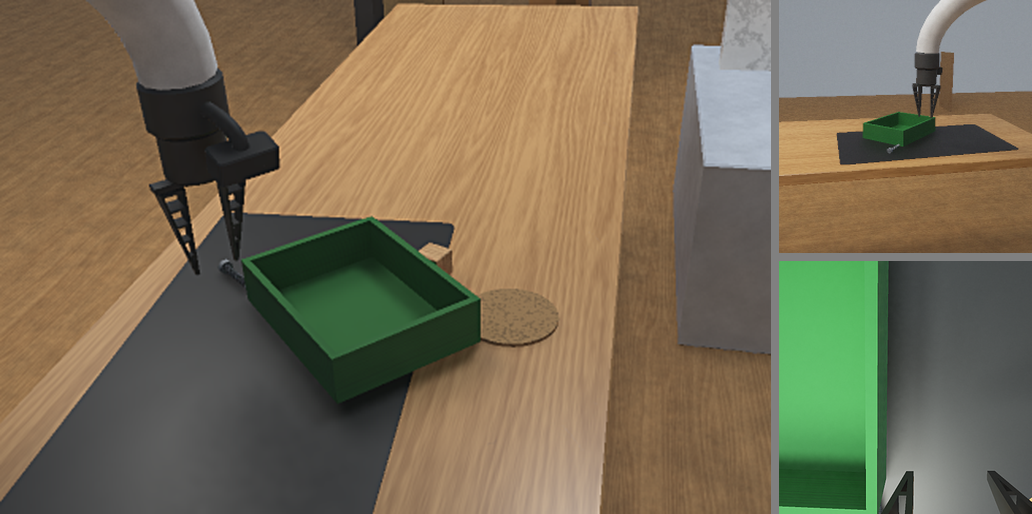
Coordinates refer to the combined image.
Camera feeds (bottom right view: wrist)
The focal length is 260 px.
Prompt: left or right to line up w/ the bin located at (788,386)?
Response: Pretty sure it's left.

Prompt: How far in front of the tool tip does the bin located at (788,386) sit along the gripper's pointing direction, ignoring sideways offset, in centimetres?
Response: Estimated 8.3cm.

